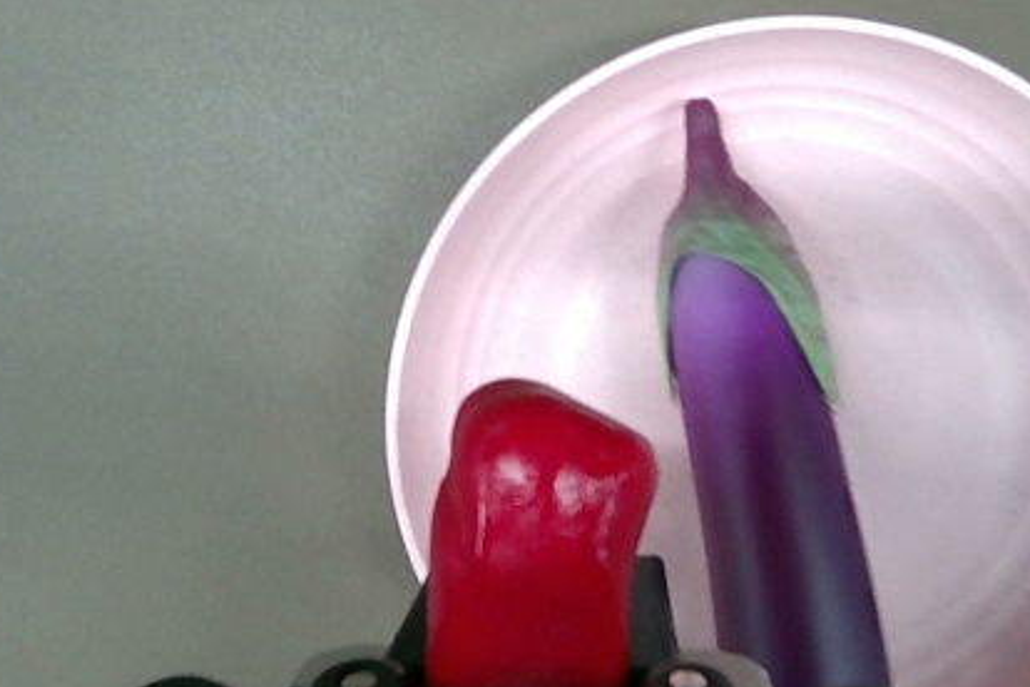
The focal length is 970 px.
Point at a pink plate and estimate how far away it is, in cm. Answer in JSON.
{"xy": [1011, 317], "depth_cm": 25.0}
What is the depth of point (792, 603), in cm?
20.5
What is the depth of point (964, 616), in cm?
25.6
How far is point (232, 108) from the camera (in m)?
0.257
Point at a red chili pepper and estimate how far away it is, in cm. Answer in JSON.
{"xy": [546, 491], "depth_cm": 11.2}
